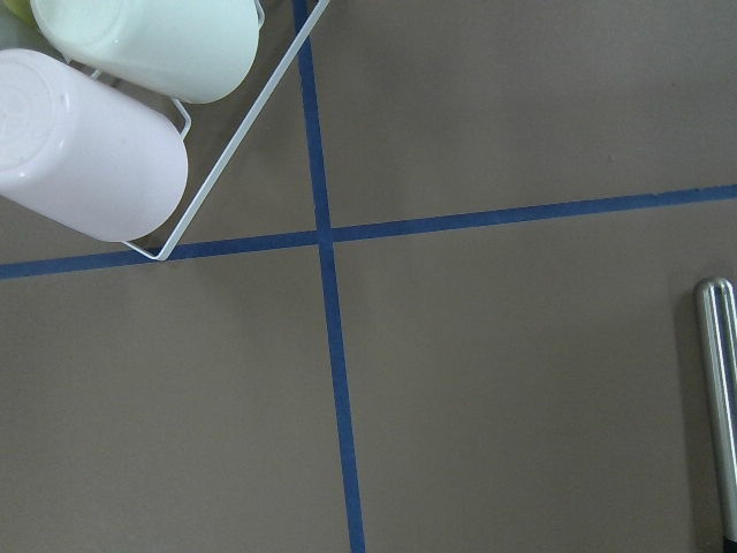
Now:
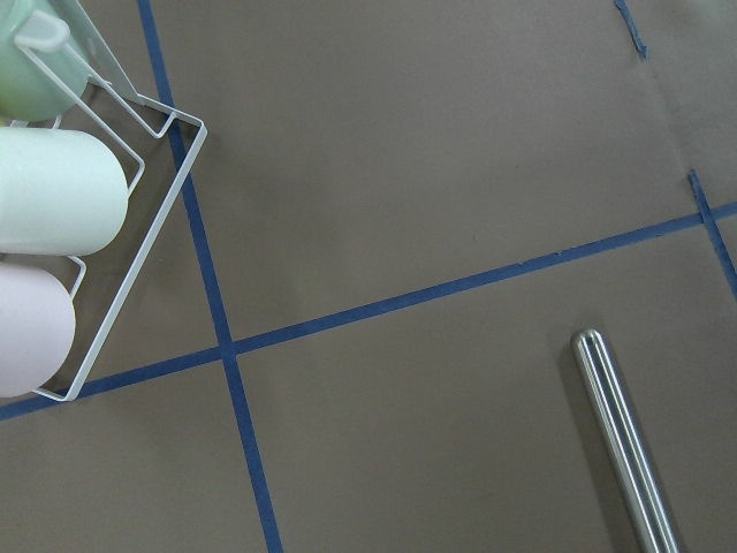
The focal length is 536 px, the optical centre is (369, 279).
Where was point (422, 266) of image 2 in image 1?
[546, 180]
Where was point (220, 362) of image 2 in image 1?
[316, 247]
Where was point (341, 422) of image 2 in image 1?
[432, 330]
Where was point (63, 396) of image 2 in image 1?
[155, 255]
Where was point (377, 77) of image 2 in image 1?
out of view
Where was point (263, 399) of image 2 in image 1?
[355, 292]
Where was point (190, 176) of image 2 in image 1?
[309, 39]
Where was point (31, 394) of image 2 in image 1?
[123, 246]
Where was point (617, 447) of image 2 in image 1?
[723, 404]
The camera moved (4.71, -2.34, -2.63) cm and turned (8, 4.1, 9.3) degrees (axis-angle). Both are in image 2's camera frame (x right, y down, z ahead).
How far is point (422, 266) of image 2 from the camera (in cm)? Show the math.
Match in image 1: (546, 180)
Lens distortion: small
With the camera's turn undone = (546, 180) rotated by (-8, -4.1, -9.3) degrees = (490, 234)
Disparity in x = 490 - 422 = 68 px
Pixels from centre = 490 - 369 = 121 px
Depth = (focal length · move right - pixels from centre · move ahead) / disparity = (536 · 4.71 - 121 · (-2.63)) / 68 = (2524.56 - (-318.23)) / 68 = 2842.79 / 68 = 41.8 cm
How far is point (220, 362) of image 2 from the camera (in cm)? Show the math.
Match in image 1: (316, 247)
Lens distortion: small
With the camera's turn undone = (316, 247) rotated by (-8, -4.1, -9.3) degrees = (278, 334)
Disparity in x = 278 - 220 = 58 px
Pixels from centre = 278 - 369 = -91 px
Depth = (focal length · move right - pixels from centre · move ahead) / disparity = (536 · 4.71 - (-91) · (-2.63)) / 58 = (2524.56 - 239.33) / 58 = 2285.23 / 58 = 39.4 cm
